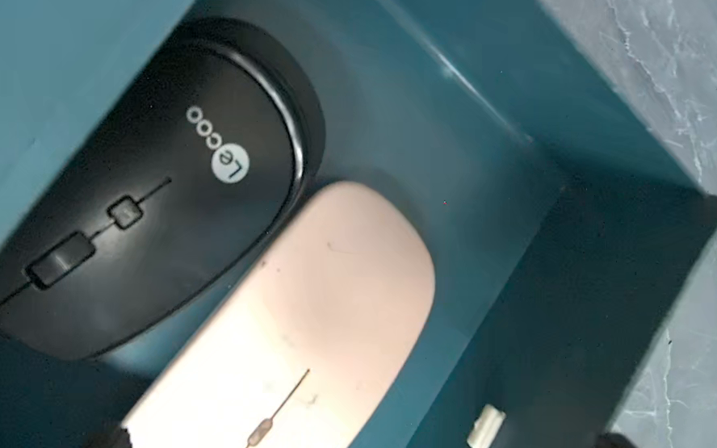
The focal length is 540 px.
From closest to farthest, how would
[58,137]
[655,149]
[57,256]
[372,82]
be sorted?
[58,137] → [57,256] → [655,149] → [372,82]

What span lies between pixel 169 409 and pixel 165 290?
32mm

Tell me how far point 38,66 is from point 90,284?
0.059 meters

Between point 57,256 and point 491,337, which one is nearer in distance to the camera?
point 57,256

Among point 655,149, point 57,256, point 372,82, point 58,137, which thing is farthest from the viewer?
point 372,82

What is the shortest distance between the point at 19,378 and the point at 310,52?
0.396ft

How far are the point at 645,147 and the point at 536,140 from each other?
0.047m

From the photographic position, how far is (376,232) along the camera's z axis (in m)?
0.177

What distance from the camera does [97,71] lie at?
0.102m

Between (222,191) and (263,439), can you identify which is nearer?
(222,191)

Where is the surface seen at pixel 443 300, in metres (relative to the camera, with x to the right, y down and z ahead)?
(0.032, 0.026, 0.207)

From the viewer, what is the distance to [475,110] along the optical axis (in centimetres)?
20.0

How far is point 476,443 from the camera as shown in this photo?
17.9 centimetres

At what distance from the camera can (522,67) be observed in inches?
6.54

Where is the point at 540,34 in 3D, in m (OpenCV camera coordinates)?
(0.051, -0.050, 0.144)

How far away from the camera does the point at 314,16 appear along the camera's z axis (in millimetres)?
175

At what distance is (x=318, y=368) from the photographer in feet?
0.552

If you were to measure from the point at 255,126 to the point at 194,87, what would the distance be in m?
0.017

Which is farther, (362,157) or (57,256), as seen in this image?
(362,157)

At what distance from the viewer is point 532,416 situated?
172 millimetres

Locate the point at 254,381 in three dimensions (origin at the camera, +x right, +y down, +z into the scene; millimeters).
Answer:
(-29, 40, 162)

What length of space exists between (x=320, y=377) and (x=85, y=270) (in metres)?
0.070

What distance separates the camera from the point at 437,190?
0.654ft
